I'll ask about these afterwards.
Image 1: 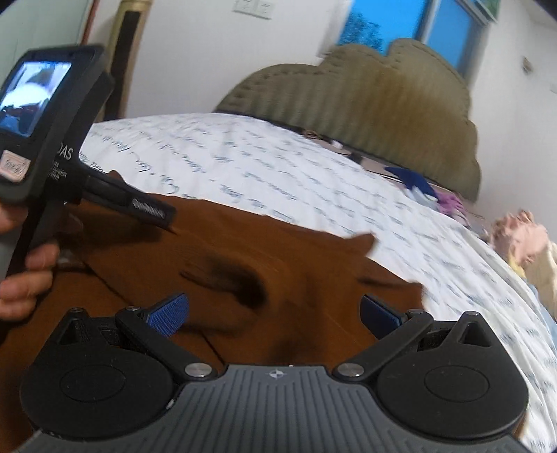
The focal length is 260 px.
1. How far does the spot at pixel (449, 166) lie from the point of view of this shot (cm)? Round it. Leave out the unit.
150
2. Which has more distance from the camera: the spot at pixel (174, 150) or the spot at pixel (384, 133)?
spot at pixel (384, 133)
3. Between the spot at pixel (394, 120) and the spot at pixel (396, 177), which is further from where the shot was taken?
spot at pixel (394, 120)
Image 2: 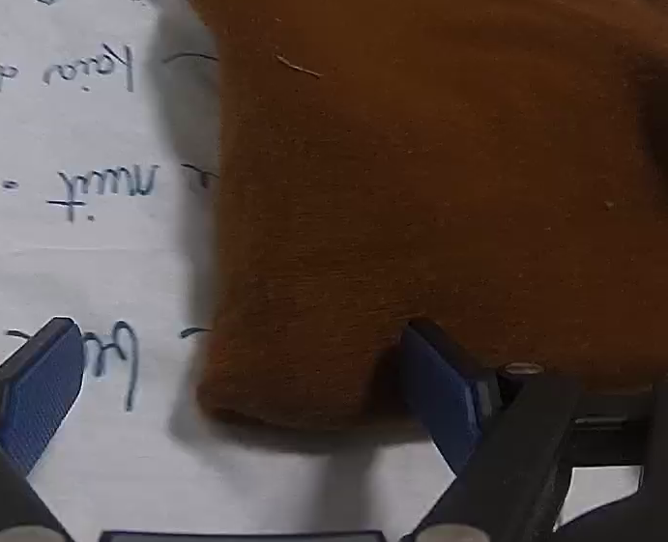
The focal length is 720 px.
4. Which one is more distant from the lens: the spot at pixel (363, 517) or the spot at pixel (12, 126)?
spot at pixel (12, 126)
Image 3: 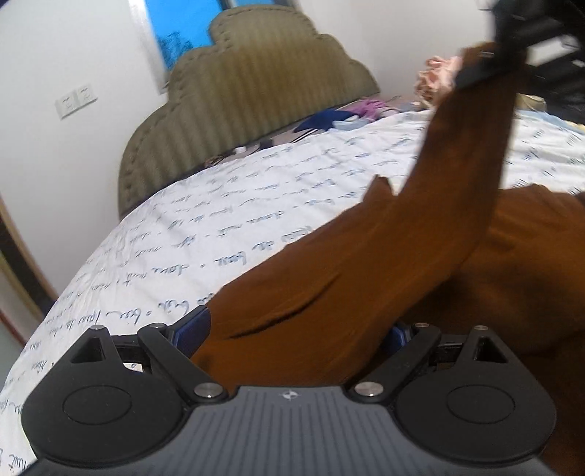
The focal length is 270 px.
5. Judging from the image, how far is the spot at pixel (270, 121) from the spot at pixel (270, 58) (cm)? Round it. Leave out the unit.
38
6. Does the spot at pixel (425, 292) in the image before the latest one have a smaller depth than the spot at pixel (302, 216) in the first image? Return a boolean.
True
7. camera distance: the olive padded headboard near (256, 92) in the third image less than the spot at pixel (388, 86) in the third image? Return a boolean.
True
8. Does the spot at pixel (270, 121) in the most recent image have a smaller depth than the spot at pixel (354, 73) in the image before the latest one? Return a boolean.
False
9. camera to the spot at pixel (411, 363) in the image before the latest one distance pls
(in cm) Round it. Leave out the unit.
14
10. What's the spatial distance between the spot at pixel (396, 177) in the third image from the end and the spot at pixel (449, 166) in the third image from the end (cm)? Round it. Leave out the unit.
84
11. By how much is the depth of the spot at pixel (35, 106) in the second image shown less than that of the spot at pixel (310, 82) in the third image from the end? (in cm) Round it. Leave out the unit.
81
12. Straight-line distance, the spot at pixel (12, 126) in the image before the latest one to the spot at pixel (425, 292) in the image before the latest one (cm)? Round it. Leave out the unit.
16
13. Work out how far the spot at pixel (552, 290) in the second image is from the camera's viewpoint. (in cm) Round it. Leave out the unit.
18
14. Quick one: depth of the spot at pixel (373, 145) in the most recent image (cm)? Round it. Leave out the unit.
50
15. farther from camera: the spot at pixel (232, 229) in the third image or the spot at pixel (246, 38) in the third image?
spot at pixel (246, 38) in the third image
